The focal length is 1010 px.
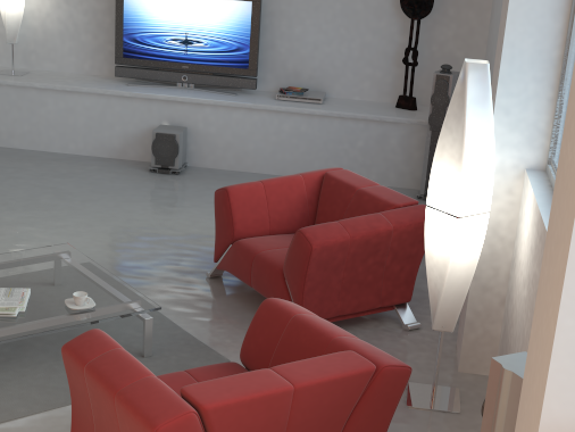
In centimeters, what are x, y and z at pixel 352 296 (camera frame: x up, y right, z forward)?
(-47, 39, 593)

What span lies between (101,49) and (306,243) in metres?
4.90

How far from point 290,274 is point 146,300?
842 millimetres

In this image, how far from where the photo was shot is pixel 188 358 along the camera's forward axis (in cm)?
553

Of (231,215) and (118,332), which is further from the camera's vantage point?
(231,215)

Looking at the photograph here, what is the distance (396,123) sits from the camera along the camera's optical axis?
900cm

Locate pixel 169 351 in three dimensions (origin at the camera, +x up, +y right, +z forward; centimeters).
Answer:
(-76, -66, 561)

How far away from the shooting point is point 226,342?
5.78 m

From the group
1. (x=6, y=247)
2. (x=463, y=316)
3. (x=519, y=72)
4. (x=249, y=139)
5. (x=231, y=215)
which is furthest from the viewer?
(x=249, y=139)

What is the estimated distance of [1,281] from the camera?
18.6ft

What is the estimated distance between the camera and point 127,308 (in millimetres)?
5429

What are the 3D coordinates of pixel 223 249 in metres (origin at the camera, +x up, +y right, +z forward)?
(-0.22, -0.41, 6.48)

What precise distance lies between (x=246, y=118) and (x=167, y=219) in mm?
1717

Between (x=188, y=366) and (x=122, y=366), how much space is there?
1574mm

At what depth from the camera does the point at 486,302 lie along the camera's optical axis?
5482 mm

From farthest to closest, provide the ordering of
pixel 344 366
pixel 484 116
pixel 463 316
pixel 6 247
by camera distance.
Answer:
1. pixel 6 247
2. pixel 463 316
3. pixel 484 116
4. pixel 344 366

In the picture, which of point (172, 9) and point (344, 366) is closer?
point (344, 366)

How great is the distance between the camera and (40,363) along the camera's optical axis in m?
5.36

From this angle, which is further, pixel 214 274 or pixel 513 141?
pixel 214 274

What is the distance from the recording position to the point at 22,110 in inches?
372

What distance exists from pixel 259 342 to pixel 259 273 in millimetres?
1478

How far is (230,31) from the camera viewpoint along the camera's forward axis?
9.33 m

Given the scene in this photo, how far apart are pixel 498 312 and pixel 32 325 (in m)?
2.48
